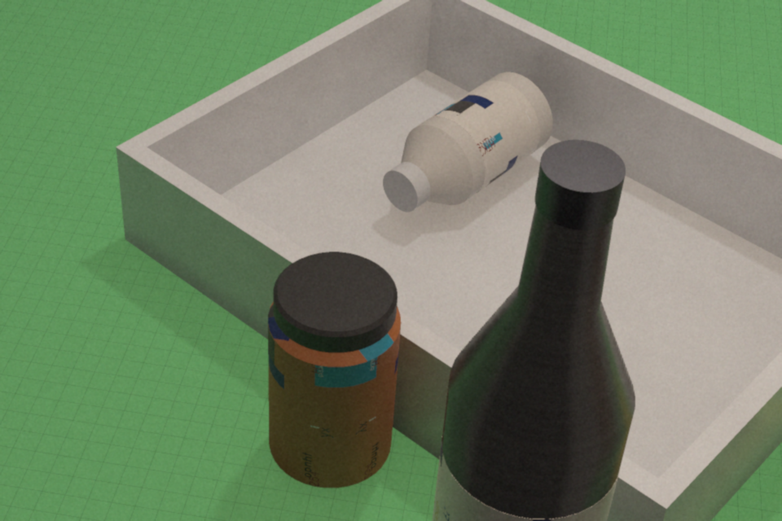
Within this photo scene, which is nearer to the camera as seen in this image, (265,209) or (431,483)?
(431,483)

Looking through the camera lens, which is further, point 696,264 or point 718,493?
point 696,264

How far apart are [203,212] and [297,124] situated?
166 mm

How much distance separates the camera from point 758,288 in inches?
35.02

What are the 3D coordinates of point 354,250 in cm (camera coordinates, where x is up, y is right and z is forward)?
(0.7, -2.3, 89.6)

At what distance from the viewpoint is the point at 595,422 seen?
1.752 feet

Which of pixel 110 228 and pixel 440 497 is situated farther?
pixel 110 228

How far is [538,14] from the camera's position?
113.0 cm

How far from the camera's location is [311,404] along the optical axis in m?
0.704

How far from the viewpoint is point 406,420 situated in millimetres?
776

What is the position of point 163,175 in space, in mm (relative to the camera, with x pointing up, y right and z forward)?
(51, -136, 829)

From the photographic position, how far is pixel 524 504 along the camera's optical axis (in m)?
0.553

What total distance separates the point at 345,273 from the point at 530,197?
0.897ft

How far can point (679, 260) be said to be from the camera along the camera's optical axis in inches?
35.68

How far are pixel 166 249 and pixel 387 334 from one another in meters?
0.223

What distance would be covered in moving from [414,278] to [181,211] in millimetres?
154

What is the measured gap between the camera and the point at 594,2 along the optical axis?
114.9cm

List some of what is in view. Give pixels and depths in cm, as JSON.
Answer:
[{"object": "bottle", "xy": [470, 143], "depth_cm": 90.0}]
